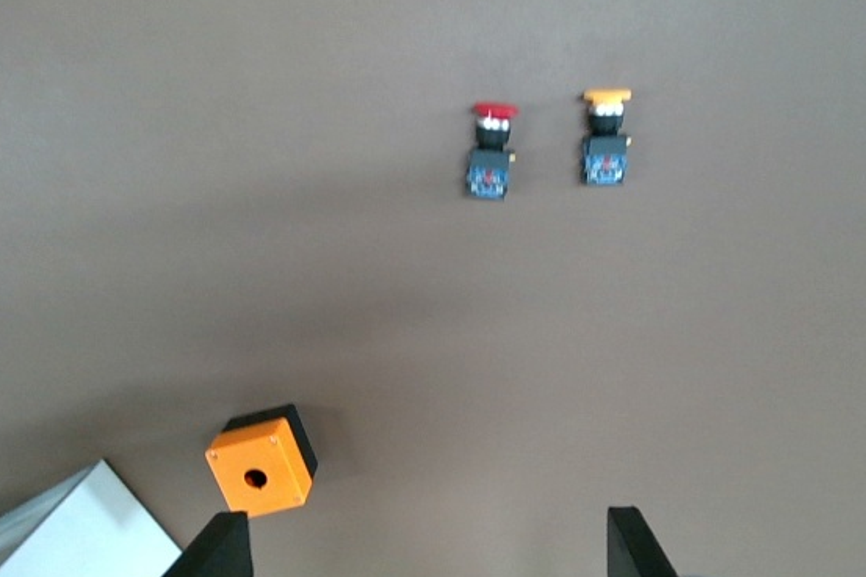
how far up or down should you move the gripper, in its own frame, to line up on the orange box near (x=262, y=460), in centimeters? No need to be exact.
13 cm down

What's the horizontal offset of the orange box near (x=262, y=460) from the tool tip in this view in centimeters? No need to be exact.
18 cm to the left

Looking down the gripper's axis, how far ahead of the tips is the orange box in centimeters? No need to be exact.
approximately 38 cm

